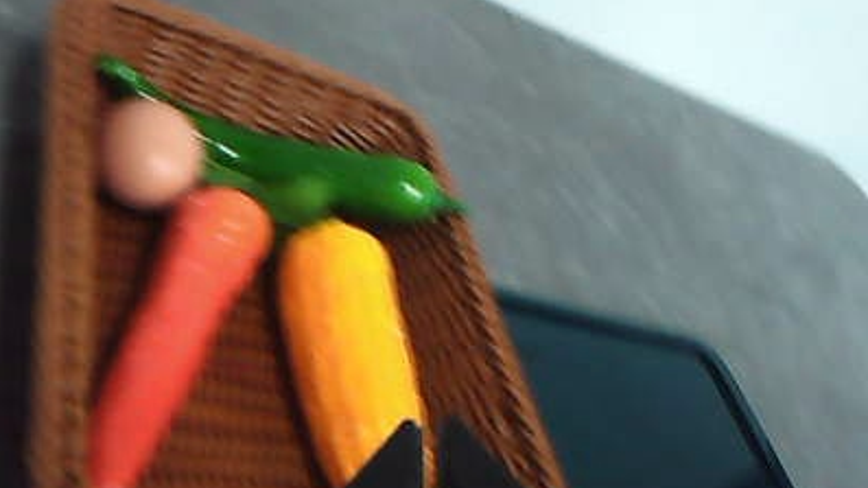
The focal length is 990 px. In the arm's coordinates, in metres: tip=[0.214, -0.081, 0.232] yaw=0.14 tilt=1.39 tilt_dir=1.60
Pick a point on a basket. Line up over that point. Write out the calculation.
Basket: pixel (77, 335)
Spot straight below the gripper: below the image
Offset right in the image ≈ -0.039 m
Offset up in the image ≈ 0.141 m
Image right, in the arm's axes = (cos(yaw), sin(yaw)) = (cos(0.14), sin(0.14)) = (0.990, 0.140)
Image up, in the arm's axes = (-sin(yaw), cos(yaw)) = (-0.140, 0.990)
Move = offset right * image right + offset up * image up = -0.039 * (0.990, 0.140) + 0.141 * (-0.140, 0.990) = (-0.058, 0.134) m
Target = tip + move = (0.214, -0.081) + (-0.058, 0.134) = (0.156, 0.053) m
Distance to move = sqrt((-0.058)^2 + 0.134^2) = 0.146 m
Lined up before moving (within 0.02 m)? 0.146 >= 0.02, so no
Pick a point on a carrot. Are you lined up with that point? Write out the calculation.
Carrot: pixel (173, 335)
Spot straight below the gripper: below the image
Offset right in the image ≈ -0.008 m
Offset up in the image ≈ 0.182 m
Image right, in the arm's axes = (cos(yaw), sin(yaw)) = (cos(0.14), sin(0.14)) = (0.990, 0.140)
Image up, in the arm's axes = (-sin(yaw), cos(yaw)) = (-0.140, 0.990)
Move = offset right * image right + offset up * image up = -0.008 * (0.990, 0.140) + 0.182 * (-0.140, 0.990) = (-0.033, 0.179) m
Target = tip + move = (0.214, -0.081) + (-0.033, 0.179) = (0.181, 0.098) m
Distance to move = sqrt((-0.033)^2 + 0.179^2) = 0.182 m
Lined up (within 0.02 m)? 0.182 >= 0.02, so no
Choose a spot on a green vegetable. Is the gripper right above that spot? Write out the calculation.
Green vegetable: pixel (305, 176)
Spot straight below the gripper: below the image
Offset right in the image ≈ 0.023 m
Offset up in the image ≈ 0.298 m
Image right, in the arm's axes = (cos(yaw), sin(yaw)) = (cos(0.14), sin(0.14)) = (0.990, 0.140)
Image up, in the arm's axes = (-sin(yaw), cos(yaw)) = (-0.140, 0.990)
Move = offset right * image right + offset up * image up = 0.023 * (0.990, 0.140) + 0.298 * (-0.140, 0.990) = (-0.019, 0.298) m
Target = tip + move = (0.214, -0.081) + (-0.019, 0.298) = (0.195, 0.217) m
Distance to move = sqrt((-0.019)^2 + 0.298^2) = 0.299 m
Lined up (within 0.02 m)? 0.299 >= 0.02, so no
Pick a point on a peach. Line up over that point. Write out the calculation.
Peach: pixel (151, 152)
Spot straight below the gripper: below the image
Offset right in the image ≈ -0.042 m
Offset up in the image ≈ 0.262 m
Image right, in the arm's axes = (cos(yaw), sin(yaw)) = (cos(0.14), sin(0.14)) = (0.990, 0.140)
Image up, in the arm's axes = (-sin(yaw), cos(yaw)) = (-0.140, 0.990)
Move = offset right * image right + offset up * image up = -0.042 * (0.990, 0.140) + 0.262 * (-0.140, 0.990) = (-0.078, 0.254) m
Target = tip + move = (0.214, -0.081) + (-0.078, 0.254) = (0.136, 0.173) m
Distance to move = sqrt((-0.078)^2 + 0.254^2) = 0.266 m
Lined up before moving (within 0.02 m)? 0.266 >= 0.02, so no
